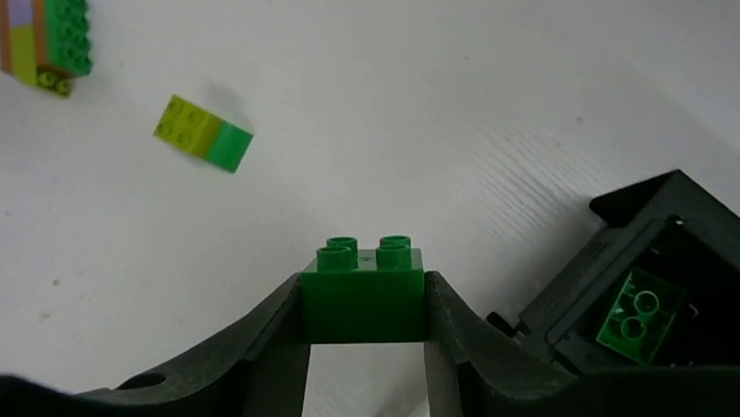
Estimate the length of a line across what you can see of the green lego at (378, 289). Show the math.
Real size ≈ 3.1 cm
Endpoints: (302, 291), (423, 288)
Apparent size = √((423 - 302)² + (291 - 288)²) = 121 px
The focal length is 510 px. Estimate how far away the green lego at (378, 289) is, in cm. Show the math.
Depth = focal length × real size / apparent size = 510 × 3.1 / 121 = 13.1 cm
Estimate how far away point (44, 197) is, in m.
0.39
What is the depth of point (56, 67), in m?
0.37
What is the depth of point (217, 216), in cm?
36.9
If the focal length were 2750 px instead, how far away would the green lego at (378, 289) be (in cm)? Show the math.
Depth = focal length × real size / apparent size = 2750 × 3.1 / 121 = 70.5 cm
